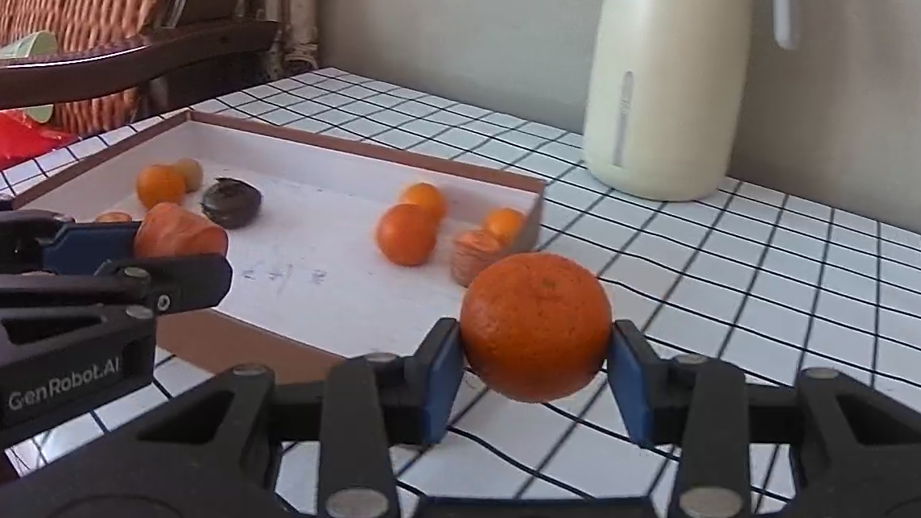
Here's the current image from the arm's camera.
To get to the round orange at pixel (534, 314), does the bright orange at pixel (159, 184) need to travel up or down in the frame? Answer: down
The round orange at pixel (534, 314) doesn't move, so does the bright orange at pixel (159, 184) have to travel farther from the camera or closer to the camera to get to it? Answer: closer
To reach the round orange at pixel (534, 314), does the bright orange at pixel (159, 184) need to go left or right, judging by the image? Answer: right
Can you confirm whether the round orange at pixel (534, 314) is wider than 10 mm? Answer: yes
